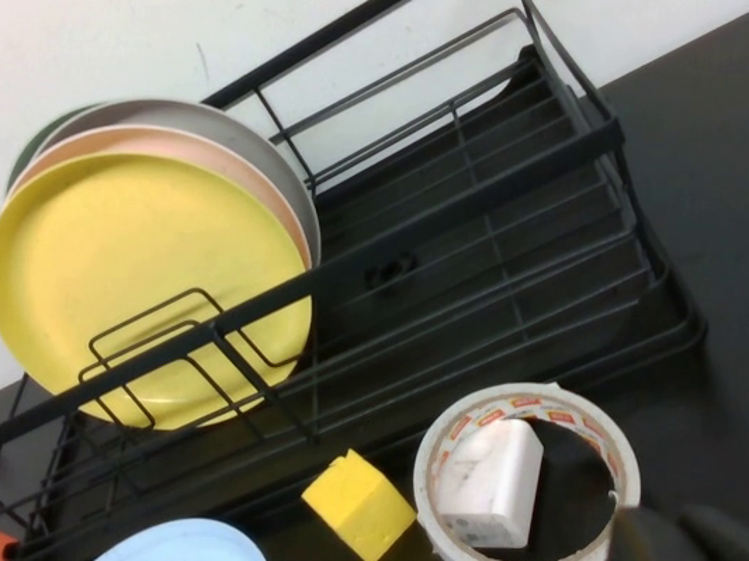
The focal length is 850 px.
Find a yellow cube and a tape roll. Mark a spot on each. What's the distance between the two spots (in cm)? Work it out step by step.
Yellow cube: at (350, 497), depth ≈ 41.7 cm
Tape roll: at (516, 400), depth ≈ 40.3 cm
Gap across the image ≈ 9.2 cm
Depth gap = 41.7 - 40.3 = 1.4 cm
Distance = √(gap across the image² + depth gap²) = √(9.2² + 1.4²) = 9.3 cm
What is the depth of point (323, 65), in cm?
64.7
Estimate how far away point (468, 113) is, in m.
0.67
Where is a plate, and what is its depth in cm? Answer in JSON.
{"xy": [113, 234], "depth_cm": 49.8}
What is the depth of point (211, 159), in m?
0.47
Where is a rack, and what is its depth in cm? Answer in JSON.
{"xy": [493, 255], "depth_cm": 54.2}
